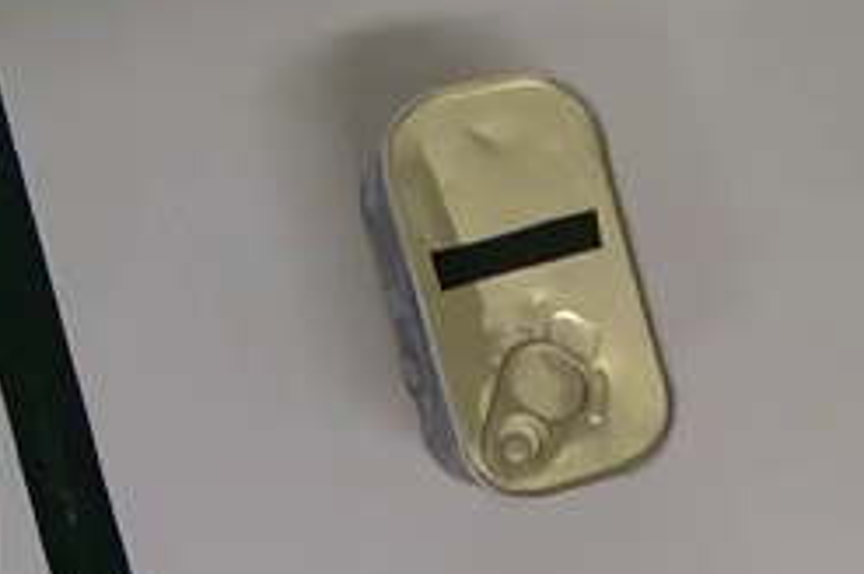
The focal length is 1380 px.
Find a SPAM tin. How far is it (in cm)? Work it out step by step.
Pixel: (529, 285)
Edges: (457, 87), (569, 488)
Apparent size = √((569 − 457)² + (488 − 87)²) = 416 px
Actual size ≈ 9.9 cm
Depth = focal length × actual size / apparent size = 1380 × 9.9 / 416 = 32.8 cm
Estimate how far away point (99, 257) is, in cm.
34.5
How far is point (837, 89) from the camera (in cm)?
41.7
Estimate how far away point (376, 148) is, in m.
0.34
